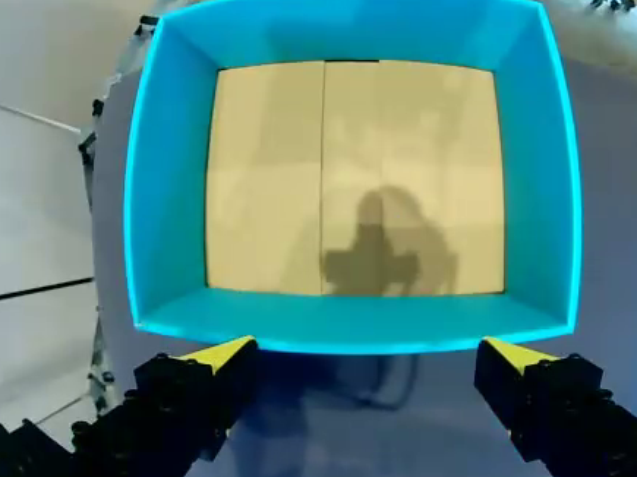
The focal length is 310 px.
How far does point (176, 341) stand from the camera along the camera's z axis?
38.6 cm

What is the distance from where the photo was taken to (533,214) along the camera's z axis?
0.790 ft

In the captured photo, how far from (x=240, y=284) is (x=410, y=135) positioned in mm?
261

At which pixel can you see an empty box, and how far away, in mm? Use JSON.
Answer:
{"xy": [169, 160], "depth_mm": 284}

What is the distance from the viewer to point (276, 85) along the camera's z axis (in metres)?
0.34

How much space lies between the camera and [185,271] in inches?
12.59

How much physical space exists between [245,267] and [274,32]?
264 mm

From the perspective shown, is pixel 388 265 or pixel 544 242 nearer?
pixel 544 242

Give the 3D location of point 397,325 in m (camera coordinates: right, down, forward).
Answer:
(0.063, 0.072, 0.240)

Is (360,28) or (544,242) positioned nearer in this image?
(544,242)

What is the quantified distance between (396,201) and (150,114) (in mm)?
269

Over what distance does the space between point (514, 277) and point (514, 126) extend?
0.17 metres

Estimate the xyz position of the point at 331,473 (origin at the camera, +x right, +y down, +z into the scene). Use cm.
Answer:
(0.2, 34.7, 36.2)

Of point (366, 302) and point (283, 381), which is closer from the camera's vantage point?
point (366, 302)

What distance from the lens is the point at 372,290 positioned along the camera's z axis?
0.34 m

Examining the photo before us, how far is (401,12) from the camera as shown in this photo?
0.740ft

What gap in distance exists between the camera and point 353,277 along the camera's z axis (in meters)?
0.34

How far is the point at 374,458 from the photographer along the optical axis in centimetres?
35.1
